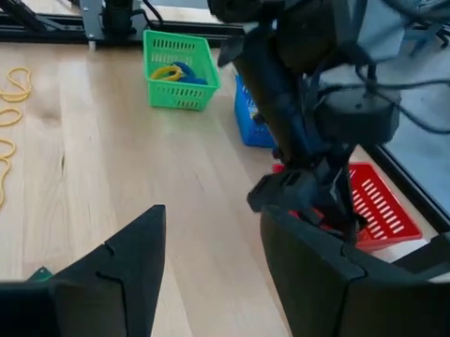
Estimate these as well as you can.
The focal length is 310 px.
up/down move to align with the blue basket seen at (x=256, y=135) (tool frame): down: 5.9 centimeters
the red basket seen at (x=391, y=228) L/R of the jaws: right
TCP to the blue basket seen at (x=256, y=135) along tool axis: 33.9 centimeters
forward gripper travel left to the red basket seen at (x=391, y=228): 22.5 centimeters
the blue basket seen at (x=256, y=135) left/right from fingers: right: 8.7 centimeters
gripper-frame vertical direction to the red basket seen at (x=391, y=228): down
